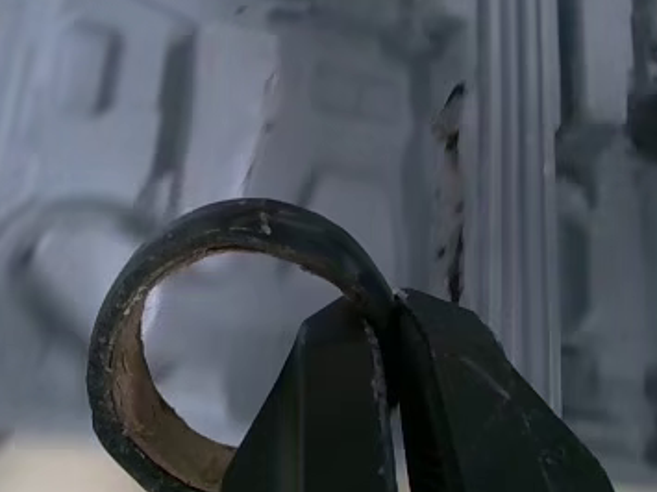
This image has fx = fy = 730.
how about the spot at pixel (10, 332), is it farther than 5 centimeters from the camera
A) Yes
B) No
A) Yes
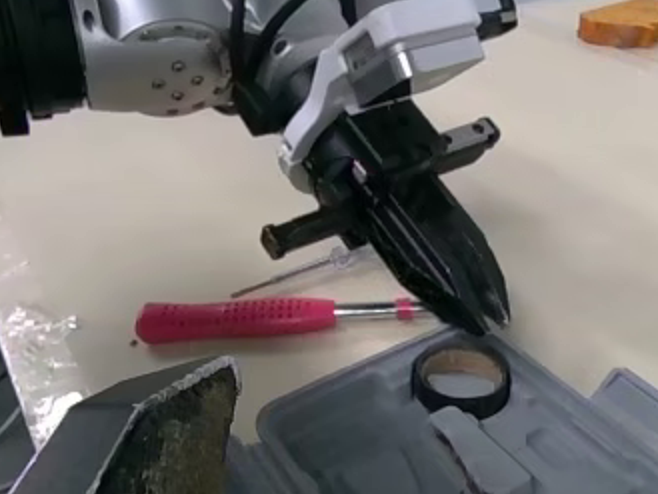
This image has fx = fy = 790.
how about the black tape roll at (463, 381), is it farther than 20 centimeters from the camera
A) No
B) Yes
B) Yes
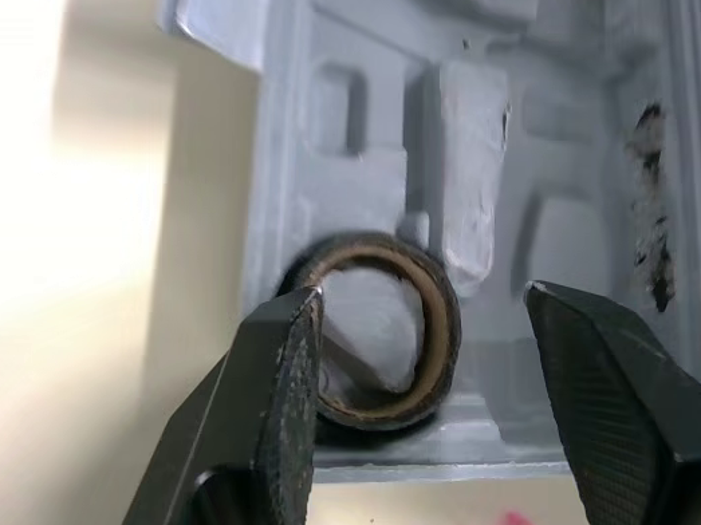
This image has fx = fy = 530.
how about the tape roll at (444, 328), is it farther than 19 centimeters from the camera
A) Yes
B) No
B) No
